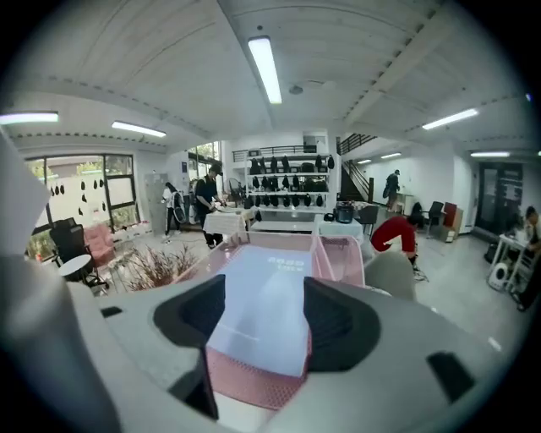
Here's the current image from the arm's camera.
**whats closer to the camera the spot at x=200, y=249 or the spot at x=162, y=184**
The spot at x=200, y=249.

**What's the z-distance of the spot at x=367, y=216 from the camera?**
About 2.21 meters.

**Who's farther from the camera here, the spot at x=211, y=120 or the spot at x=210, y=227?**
The spot at x=211, y=120.

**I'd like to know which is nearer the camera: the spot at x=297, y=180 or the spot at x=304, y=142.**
The spot at x=297, y=180.

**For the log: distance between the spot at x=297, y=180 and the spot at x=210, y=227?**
About 1.99 meters.

